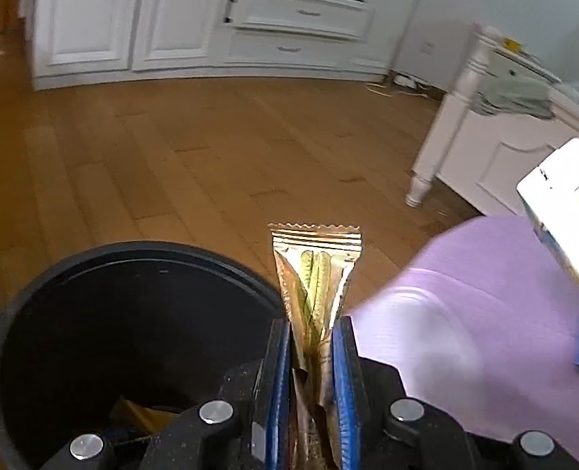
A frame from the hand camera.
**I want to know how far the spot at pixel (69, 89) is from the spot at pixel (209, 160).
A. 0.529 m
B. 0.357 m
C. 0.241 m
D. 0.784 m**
D. 0.784 m

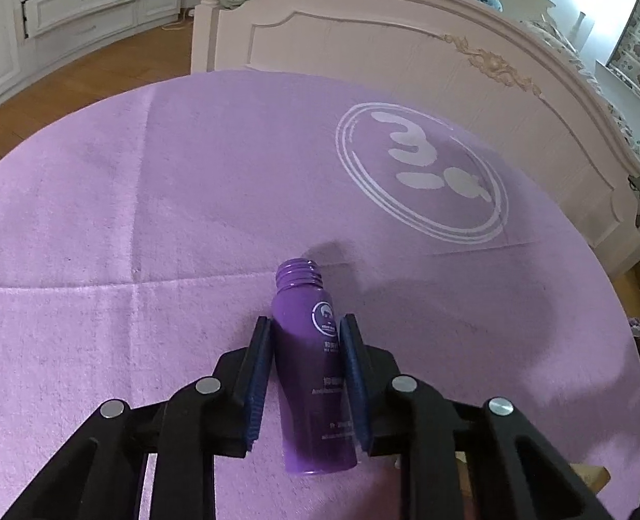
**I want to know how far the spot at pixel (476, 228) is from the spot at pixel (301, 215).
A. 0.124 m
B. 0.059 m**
A. 0.124 m

